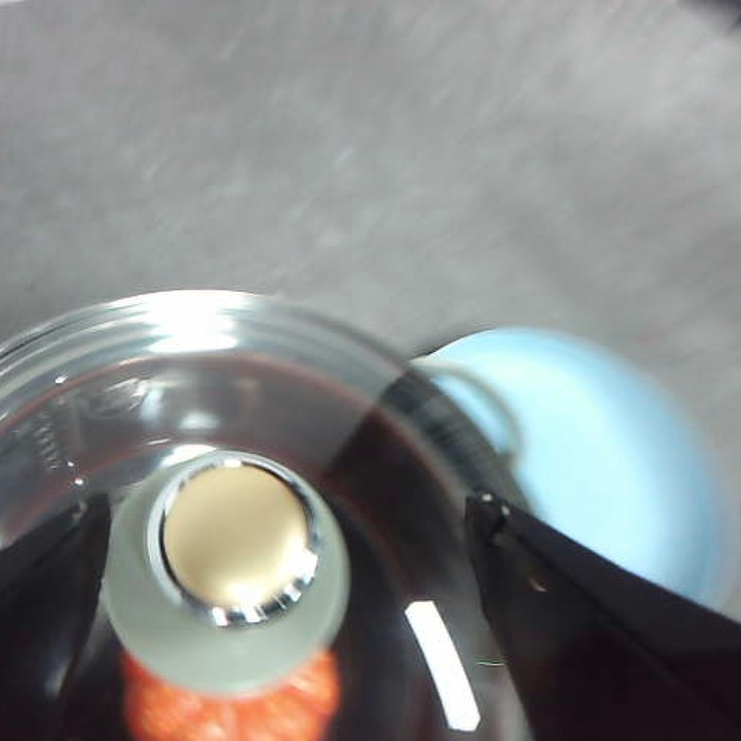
If this scene were split into depth-ordered layers for compositing, would the layer for the pale green knob sit below the layer for the lid? no
Suppose a sound pulse were emitted from the camera. Which would it hit sooner, the lid or the pale green knob? the pale green knob
If this photo were cut into a left photo and a right photo, which one, left or right, would the pale green knob mostly fit into? left
If you numbered the pale green knob and the lid from right to left, which would get number 1: the lid or the pale green knob? the pale green knob
